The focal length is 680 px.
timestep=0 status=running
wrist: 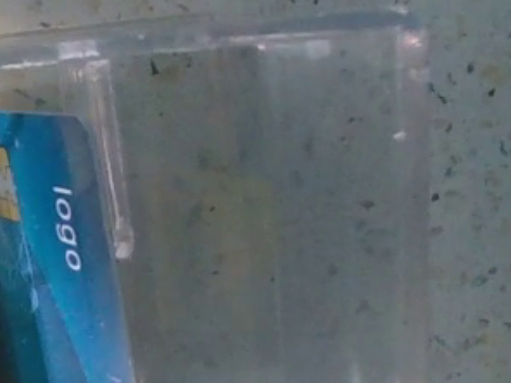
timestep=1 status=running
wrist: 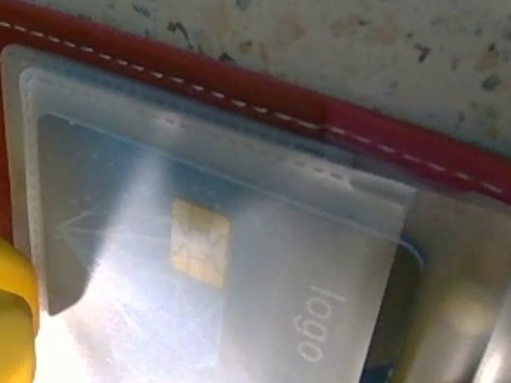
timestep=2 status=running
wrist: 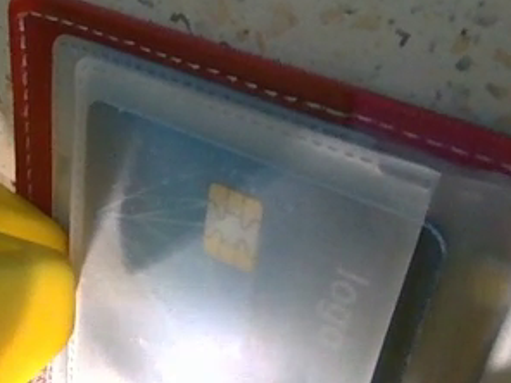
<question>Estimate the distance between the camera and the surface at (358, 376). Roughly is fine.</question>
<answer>9 centimetres.</answer>
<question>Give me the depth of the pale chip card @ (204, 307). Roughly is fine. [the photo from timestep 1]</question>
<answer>9 centimetres.</answer>
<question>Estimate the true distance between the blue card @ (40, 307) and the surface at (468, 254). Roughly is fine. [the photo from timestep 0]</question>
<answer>9 centimetres.</answer>
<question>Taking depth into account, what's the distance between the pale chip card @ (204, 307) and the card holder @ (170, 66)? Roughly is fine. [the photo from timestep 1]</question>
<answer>3 centimetres.</answer>
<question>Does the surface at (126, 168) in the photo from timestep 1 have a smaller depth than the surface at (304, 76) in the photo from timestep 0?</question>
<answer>Yes.</answer>
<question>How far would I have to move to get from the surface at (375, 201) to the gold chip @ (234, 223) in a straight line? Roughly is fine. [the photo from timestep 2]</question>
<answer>2 centimetres.</answer>
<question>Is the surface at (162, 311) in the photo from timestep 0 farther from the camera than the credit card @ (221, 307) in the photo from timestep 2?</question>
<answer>Yes.</answer>
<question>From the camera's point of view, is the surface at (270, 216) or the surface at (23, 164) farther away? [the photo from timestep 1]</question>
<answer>The surface at (23, 164).</answer>
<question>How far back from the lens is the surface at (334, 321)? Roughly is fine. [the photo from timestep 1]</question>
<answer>8 centimetres.</answer>
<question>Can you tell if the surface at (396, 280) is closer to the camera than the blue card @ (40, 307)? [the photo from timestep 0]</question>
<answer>No.</answer>
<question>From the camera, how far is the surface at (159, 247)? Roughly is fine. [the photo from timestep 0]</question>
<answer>14 centimetres.</answer>
